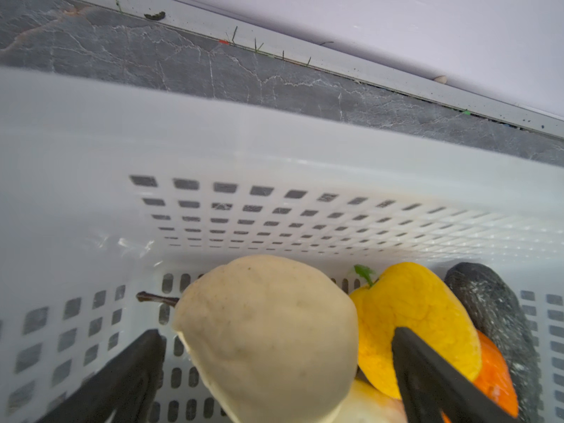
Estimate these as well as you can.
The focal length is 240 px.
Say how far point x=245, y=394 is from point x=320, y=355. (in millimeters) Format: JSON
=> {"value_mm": 29}
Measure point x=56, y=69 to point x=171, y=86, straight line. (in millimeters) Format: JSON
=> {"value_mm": 62}
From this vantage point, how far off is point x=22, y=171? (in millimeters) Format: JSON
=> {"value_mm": 55}
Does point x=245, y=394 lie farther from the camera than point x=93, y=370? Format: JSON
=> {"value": false}
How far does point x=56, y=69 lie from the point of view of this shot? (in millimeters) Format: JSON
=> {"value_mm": 133}
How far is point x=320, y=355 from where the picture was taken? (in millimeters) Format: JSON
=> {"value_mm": 89}
